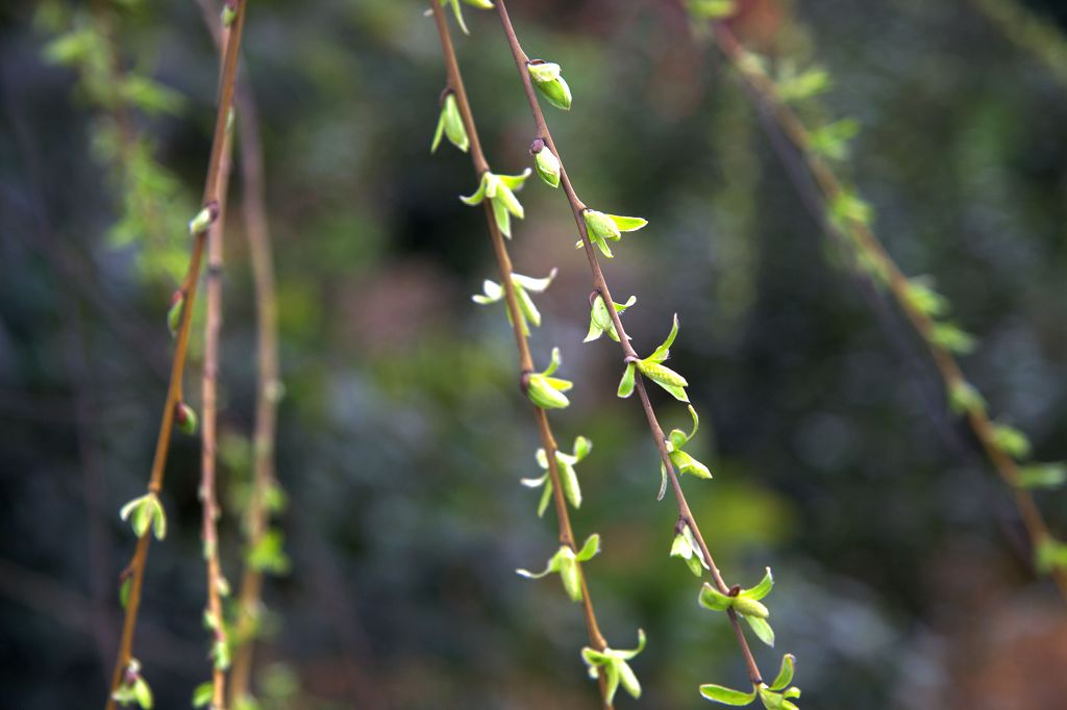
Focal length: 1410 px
How wide should I open the fingers to get around the unfurling leaf at 616,667, in cm? Digits only.
1.5
Quick check: width of the blurred branch at 211,415, in cm? Digits only.
0.3
I need to know which is nearer the camera, the blurred branch at 211,415 or the leaf pair at 681,455.
leaf pair
Determine the length of the green foliage at 760,691. Answer in cm. Digits only.
1.9
Can you estimate how wide the leaf pair at 681,455 actually is, in cm? Digits only.
1.0
Length of the leaf pair at 681,455, in cm? Digits only.
2.1
